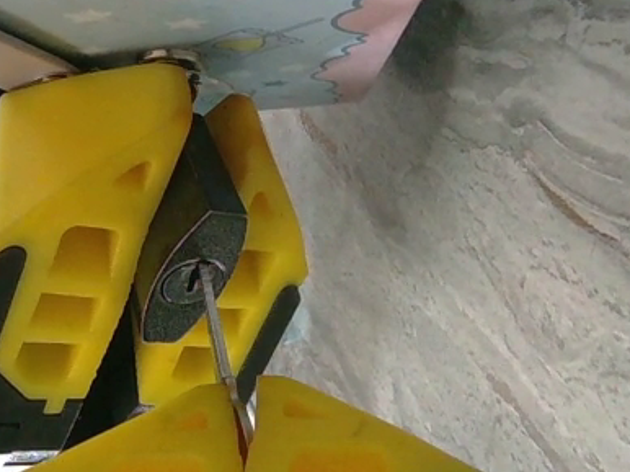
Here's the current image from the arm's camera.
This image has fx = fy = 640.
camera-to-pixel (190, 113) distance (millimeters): 100
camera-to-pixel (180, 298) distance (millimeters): 108
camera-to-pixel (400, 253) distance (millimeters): 212
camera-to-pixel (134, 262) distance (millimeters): 108
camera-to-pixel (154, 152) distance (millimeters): 98
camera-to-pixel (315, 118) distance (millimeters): 273
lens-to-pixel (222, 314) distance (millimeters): 127
